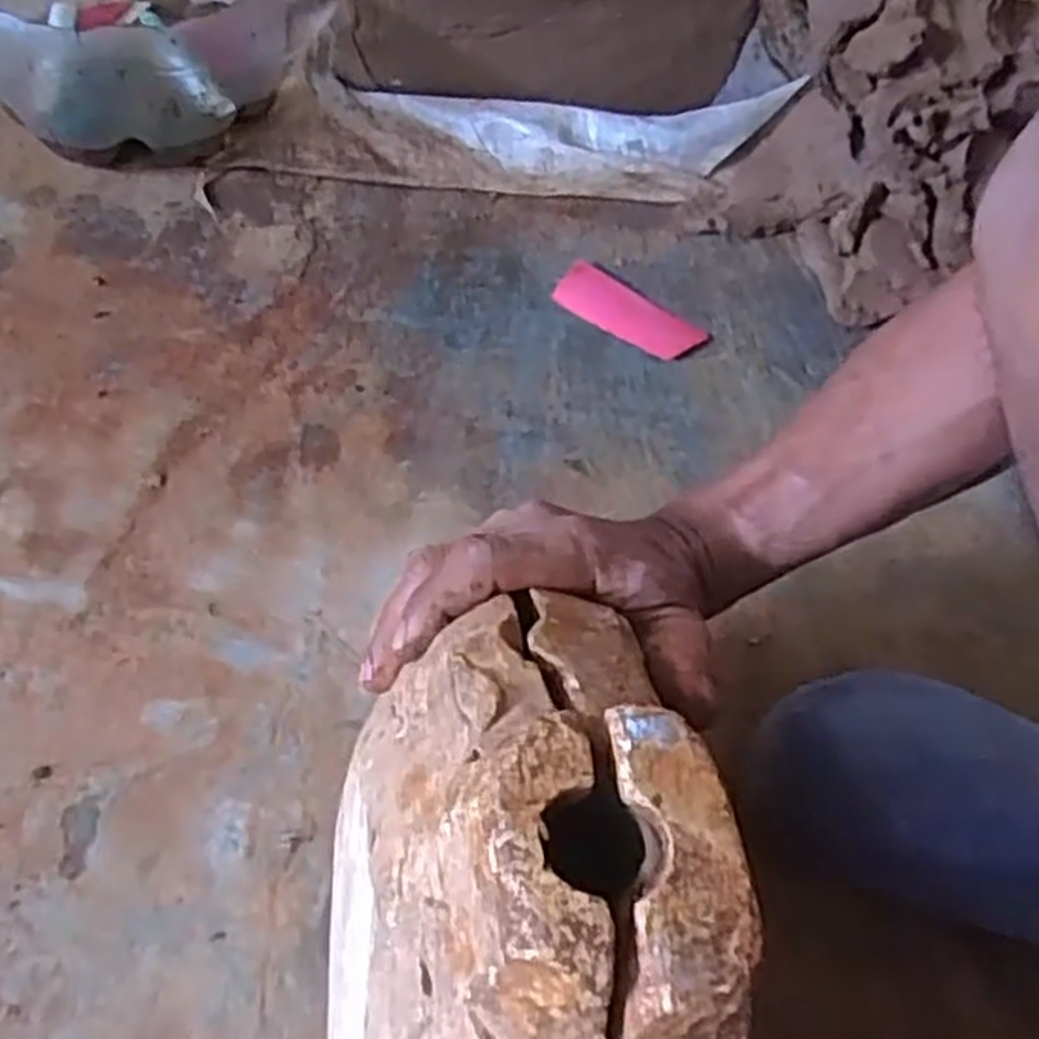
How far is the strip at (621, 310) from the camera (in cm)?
68.6
